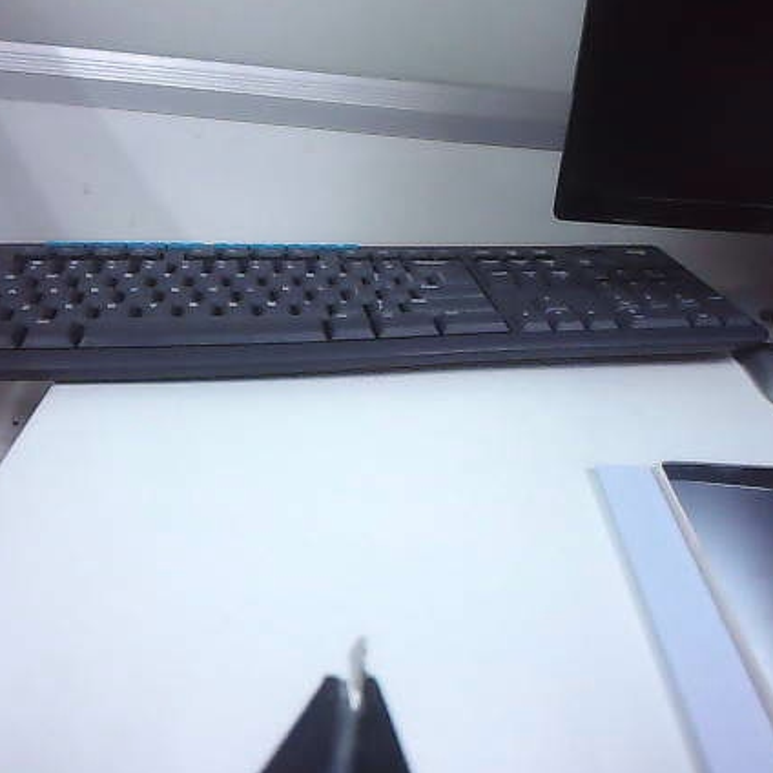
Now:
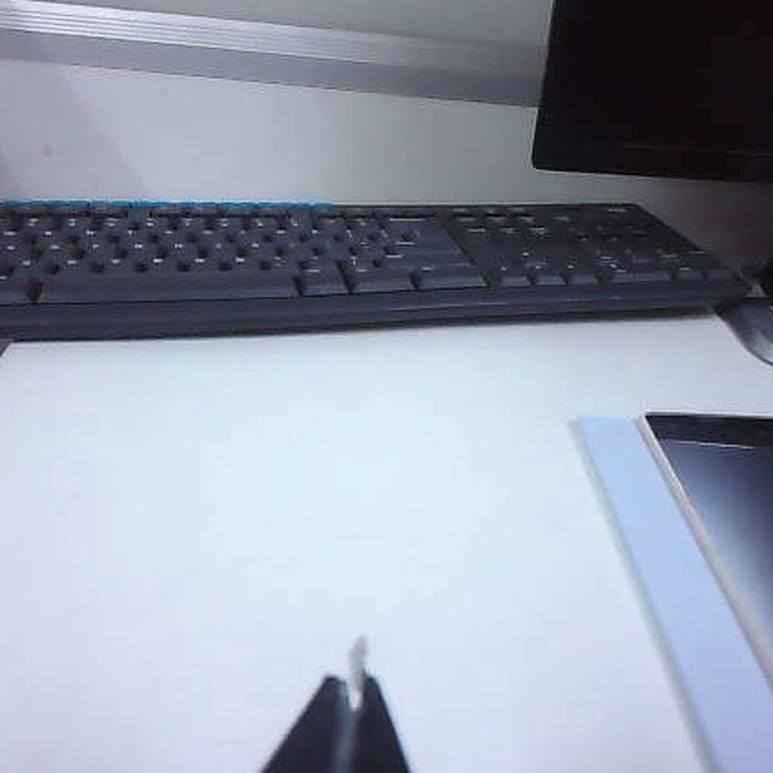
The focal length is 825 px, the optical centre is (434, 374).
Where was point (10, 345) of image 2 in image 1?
[52, 387]
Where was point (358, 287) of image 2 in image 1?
[384, 331]
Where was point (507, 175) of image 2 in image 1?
[530, 218]
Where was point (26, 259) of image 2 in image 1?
[68, 302]
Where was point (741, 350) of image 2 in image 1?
[757, 397]
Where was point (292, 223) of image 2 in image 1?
[321, 265]
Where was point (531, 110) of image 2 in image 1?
[556, 154]
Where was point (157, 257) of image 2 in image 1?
[193, 301]
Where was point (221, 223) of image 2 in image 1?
[253, 265]
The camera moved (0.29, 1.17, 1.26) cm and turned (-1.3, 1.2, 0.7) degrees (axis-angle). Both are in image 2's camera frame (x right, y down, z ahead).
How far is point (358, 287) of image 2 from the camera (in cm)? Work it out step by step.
Match in image 1: (384, 331)
Lens distortion: small
Corrected for the turn = (384, 331) rotated by (1.3, -1.2, -0.7) degrees = (366, 313)
Parallax in y = 313 − 287 = 26 px
Pixels from centre = 313 − 374 = -61 px
Depth = (focal length × move down − pixels from centre × move ahead) / parallax = (825 × 1.17 − (-61) × 1.26) / 26 = (965.25 − (-76.86)) / 26 = 1042.11 / 26 = 40.1 cm
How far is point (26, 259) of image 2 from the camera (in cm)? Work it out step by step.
Match in image 1: (68, 302)
Lens distortion: small
Corrected for the turn = (68, 302) rotated by (1.3, -1.2, -0.7) degrees = (45, 287)
Parallax in y = 287 − 259 = 28 px
Pixels from centre = 287 − 374 = -87 px
Depth = (focal length × move down − pixels from centre × move ahead) / parallax = (825 × 1.17 − (-87) × 1.26) / 28 = (965.25 − (-109.62)) / 28 = 1074.87 / 28 = 38.4 cm
